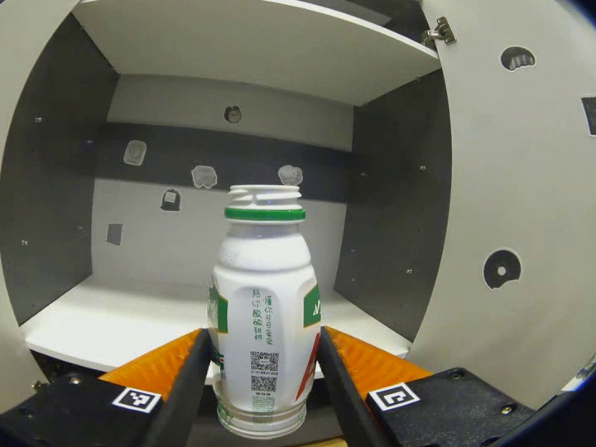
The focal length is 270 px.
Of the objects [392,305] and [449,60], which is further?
[392,305]

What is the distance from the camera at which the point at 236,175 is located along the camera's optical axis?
0.452 metres

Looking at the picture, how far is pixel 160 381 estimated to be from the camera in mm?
79

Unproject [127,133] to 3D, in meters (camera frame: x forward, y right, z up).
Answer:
(0.374, -0.300, 0.179)

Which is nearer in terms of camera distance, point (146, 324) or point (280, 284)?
point (280, 284)

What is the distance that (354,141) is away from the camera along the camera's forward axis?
1.678 ft

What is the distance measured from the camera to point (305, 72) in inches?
14.73

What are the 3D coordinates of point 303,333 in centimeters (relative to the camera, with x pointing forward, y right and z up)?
(11.7, 0.4, -5.9)

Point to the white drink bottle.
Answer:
[263,316]

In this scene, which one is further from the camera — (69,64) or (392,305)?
(392,305)

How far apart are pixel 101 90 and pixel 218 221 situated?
13.59 inches

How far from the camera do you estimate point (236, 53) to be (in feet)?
1.038

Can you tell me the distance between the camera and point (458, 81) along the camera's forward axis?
0.788 ft

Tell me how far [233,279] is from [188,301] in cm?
34.2

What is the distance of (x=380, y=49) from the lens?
0.273m

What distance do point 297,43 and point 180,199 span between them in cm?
34.4

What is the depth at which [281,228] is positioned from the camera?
0.378 feet

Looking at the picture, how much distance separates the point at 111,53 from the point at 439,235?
1.894ft
